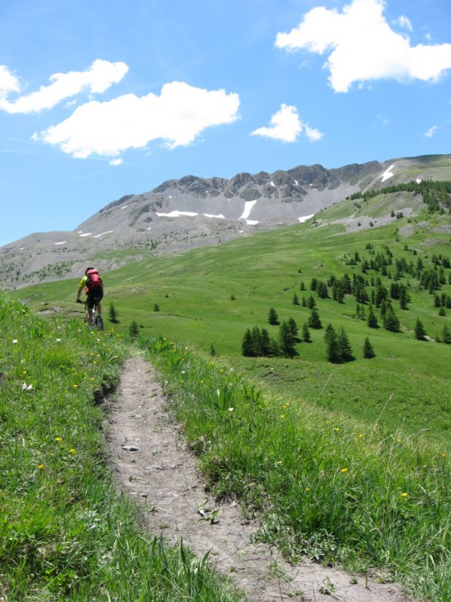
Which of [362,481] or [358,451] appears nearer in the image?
[362,481]

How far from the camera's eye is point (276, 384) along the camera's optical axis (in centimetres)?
3262

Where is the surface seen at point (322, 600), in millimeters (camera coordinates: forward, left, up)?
(3471, -848, -2603)

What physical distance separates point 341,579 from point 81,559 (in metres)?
2.46

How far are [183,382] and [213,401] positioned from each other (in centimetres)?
196

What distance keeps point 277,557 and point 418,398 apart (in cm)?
2835

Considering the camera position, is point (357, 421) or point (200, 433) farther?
point (357, 421)

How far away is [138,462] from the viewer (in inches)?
258

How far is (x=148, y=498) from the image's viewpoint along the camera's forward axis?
5.42 meters

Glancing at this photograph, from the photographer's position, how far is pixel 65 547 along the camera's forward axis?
12.4ft

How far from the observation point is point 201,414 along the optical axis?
7293 millimetres

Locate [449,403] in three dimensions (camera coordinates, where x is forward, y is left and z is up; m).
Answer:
(28.03, -15.79, -7.22)

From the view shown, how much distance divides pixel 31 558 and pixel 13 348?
6364 mm

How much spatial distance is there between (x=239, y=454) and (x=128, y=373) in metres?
7.37

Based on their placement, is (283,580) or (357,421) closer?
(283,580)

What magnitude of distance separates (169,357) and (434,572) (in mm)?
8927

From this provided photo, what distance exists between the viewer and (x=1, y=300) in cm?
1349

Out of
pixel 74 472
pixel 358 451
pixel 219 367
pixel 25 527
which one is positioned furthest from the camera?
pixel 219 367

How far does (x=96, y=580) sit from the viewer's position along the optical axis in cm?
350

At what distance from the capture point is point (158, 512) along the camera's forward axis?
16.7 feet

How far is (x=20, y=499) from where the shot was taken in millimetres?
4246

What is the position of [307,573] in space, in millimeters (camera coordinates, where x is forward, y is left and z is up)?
(3896, -798, -2665)

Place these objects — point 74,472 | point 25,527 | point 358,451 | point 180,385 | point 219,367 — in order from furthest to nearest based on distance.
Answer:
point 219,367 > point 180,385 > point 358,451 > point 74,472 > point 25,527
